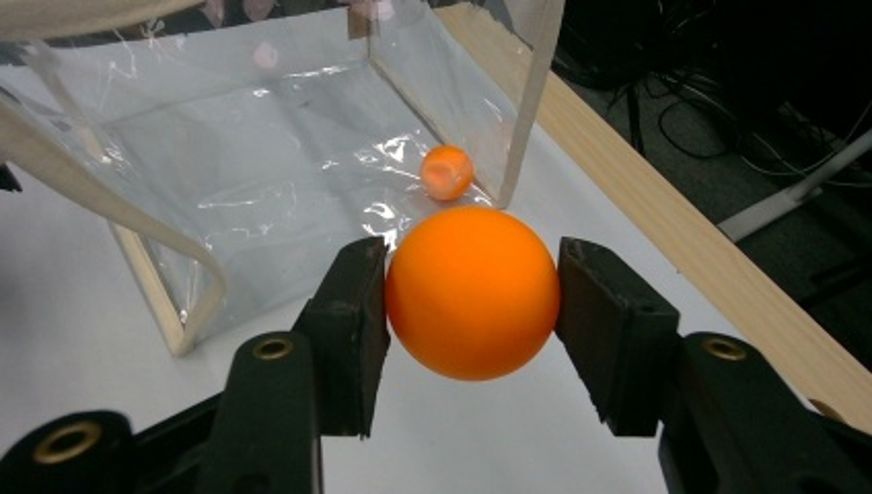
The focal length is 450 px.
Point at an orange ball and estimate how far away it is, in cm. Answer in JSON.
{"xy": [447, 165], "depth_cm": 31.6}
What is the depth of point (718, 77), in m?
1.626
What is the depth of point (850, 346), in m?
1.091
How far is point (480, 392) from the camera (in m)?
0.271
